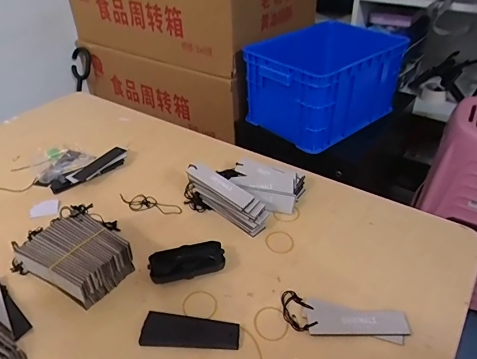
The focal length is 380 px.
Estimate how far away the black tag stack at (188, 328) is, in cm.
49.4
